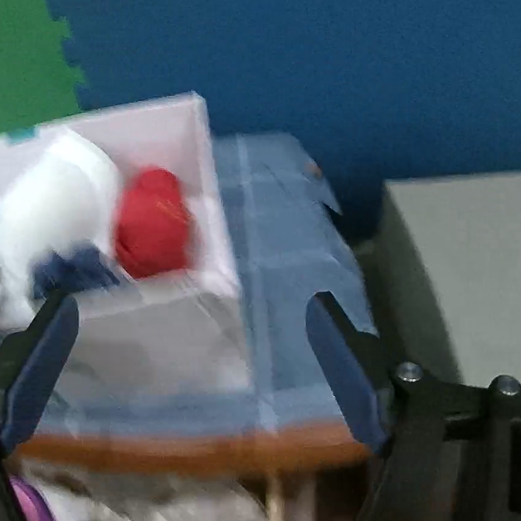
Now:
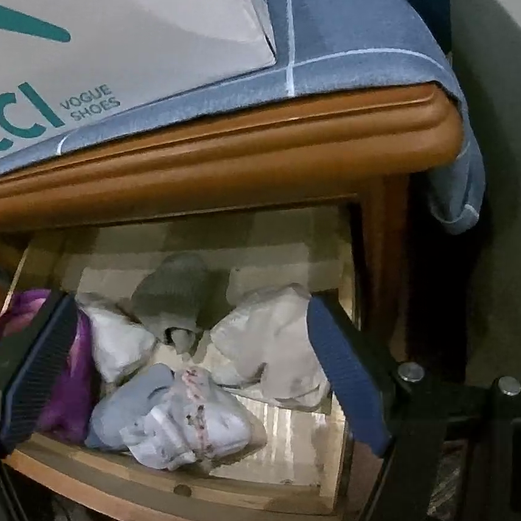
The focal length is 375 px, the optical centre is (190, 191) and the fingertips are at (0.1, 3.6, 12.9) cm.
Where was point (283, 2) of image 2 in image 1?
[253, 300]
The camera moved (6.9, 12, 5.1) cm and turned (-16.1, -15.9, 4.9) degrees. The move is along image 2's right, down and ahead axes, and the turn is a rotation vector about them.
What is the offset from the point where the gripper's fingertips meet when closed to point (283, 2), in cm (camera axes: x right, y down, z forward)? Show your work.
Same point in image 1: (253, 300)
Lens distortion: too large to triangulate
Depth by eye ≈ 21.3 cm
Right of the camera ≈ 5.9 cm
Down from the camera ≈ -12.1 cm
Offset = (right, down, depth) - fingertips = (5.9, -12.1, 21.3) - (0.1, 3.6, 12.9) = (5.8, -15.7, 8.4) cm
Would closing now pinch that exact spot? no
